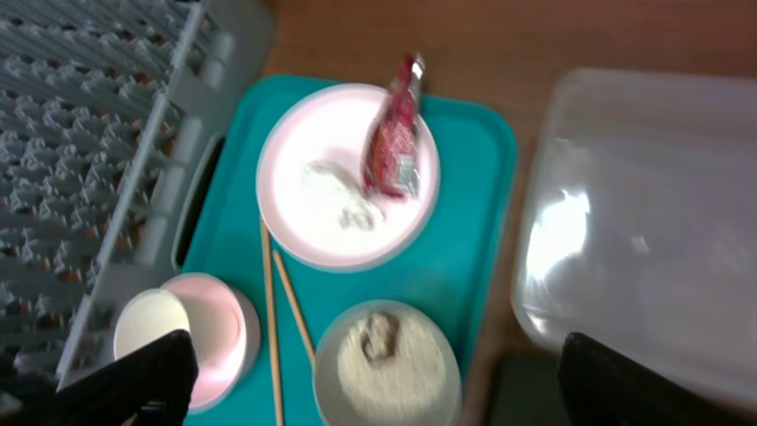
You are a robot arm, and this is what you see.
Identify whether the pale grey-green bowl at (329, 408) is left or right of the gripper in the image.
Left.
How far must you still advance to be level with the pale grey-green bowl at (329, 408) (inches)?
About 5.8 inches.
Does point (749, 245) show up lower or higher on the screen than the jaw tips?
Higher.
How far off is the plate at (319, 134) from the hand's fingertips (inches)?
About 13.3 inches.
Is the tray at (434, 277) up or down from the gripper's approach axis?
Down.
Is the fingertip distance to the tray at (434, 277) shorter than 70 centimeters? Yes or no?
Yes.
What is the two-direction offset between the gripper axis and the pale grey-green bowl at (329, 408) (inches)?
1.5 inches left; 8.2 inches down.
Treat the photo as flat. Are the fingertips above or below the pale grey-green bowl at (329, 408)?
Above.
